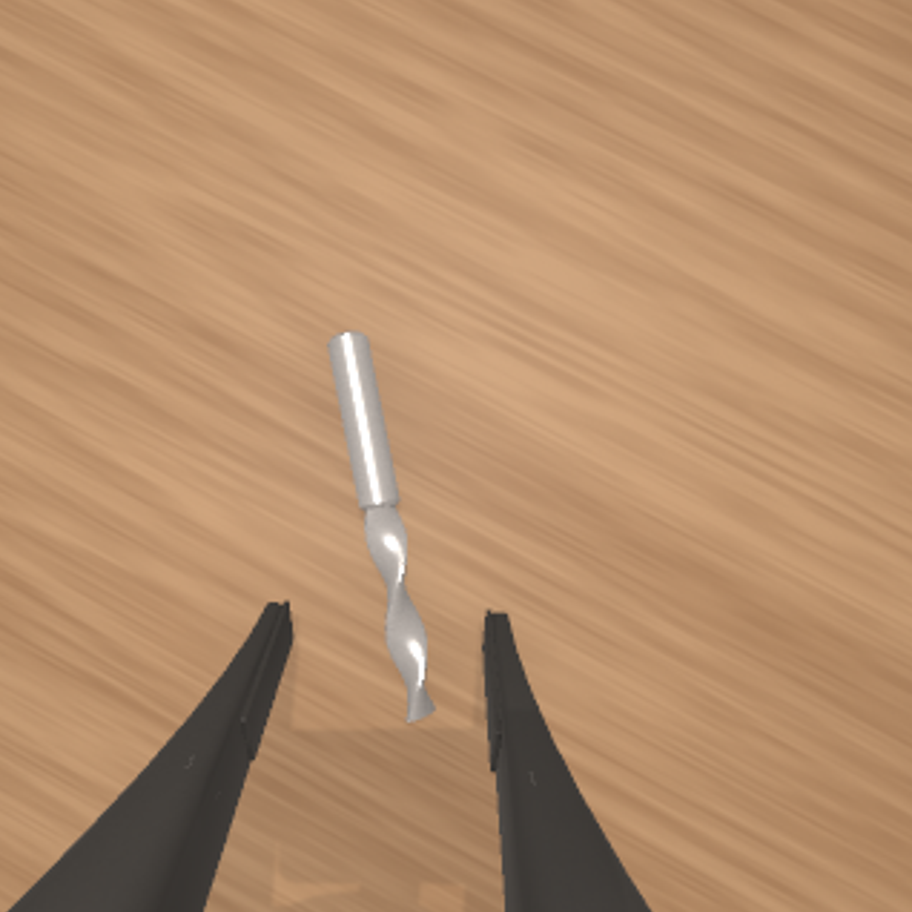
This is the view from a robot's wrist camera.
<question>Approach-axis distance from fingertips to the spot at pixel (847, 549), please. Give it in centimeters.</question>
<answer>1.5 cm</answer>
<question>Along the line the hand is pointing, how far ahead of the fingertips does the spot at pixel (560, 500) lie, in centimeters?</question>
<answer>2.2 cm</answer>
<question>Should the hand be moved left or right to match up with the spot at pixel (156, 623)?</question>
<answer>left</answer>
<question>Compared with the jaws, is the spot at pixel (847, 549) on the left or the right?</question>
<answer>right</answer>
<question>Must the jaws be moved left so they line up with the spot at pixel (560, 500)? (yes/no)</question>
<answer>no</answer>
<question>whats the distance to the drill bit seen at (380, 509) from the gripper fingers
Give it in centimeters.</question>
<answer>2.7 cm</answer>
